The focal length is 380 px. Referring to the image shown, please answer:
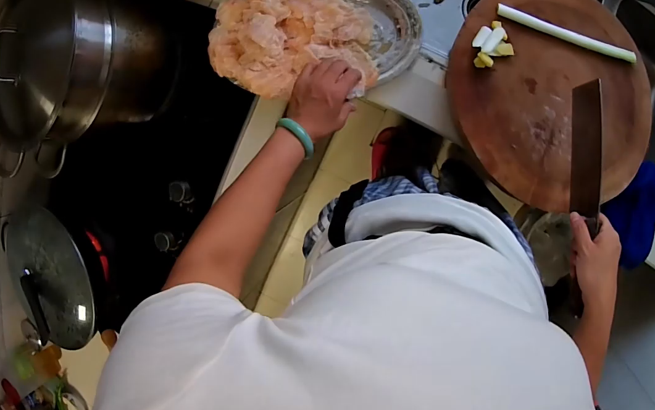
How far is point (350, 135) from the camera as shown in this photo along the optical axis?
56.28 inches

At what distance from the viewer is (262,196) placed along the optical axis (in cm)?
46.8

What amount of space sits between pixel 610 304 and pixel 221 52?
26.24 inches

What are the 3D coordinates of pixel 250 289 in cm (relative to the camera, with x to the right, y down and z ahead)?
(-31.3, 34.2, 150.1)

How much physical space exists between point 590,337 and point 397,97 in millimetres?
447

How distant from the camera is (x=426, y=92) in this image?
1.894ft

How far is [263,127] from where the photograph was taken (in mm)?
633

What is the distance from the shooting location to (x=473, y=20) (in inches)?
19.20

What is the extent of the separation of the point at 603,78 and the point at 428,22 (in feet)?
1.320

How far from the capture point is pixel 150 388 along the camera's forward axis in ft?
0.528

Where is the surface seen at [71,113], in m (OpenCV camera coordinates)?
(-0.351, -0.126, 0.428)

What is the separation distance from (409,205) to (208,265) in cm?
22.9

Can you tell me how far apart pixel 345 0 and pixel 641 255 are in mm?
699

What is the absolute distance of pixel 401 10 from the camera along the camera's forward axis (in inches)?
21.05

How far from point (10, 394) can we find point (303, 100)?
1.199m

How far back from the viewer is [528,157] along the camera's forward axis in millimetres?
499

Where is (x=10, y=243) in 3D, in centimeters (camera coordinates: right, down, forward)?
(-71.3, 9.3, 63.5)

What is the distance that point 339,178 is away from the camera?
4.894ft
